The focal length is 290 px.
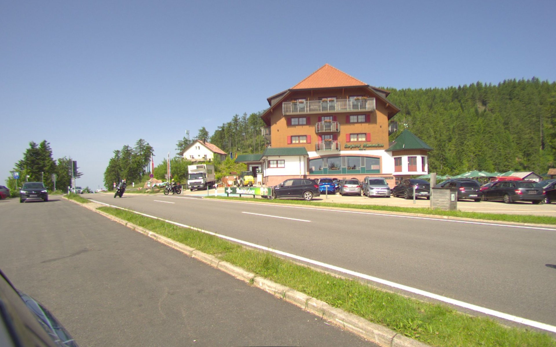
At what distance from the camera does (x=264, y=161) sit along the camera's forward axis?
162ft

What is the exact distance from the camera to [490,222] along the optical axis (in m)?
8.76

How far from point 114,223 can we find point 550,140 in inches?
2470

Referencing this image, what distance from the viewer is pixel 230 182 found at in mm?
51850

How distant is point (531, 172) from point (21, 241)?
50.3 metres

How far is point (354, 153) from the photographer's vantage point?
44.8m

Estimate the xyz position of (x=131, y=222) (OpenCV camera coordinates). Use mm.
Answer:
(-4670, 1590, 9486)

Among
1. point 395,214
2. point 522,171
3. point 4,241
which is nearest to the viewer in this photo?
point 4,241

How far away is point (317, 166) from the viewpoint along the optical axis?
1795 inches

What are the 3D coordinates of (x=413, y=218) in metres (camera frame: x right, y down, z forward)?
(4.86, 1.55, 10.04)

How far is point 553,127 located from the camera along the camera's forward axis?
1848 inches

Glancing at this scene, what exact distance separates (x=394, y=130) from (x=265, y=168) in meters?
21.8

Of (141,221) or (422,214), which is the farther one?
(422,214)

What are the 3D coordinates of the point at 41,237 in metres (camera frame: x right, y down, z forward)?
(-6.25, 1.71, 7.79)

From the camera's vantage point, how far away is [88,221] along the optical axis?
35.0 feet

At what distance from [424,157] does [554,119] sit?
23.1m

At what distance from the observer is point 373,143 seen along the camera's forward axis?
4446cm

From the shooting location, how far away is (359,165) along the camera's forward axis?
51.6 m

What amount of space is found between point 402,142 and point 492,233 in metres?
39.2

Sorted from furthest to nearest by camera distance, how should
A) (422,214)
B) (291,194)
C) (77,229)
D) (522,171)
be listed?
1. (522,171)
2. (291,194)
3. (422,214)
4. (77,229)

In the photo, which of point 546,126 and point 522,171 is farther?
point 546,126

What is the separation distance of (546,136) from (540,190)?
43.1 metres

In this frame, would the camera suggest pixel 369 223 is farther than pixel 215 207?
No
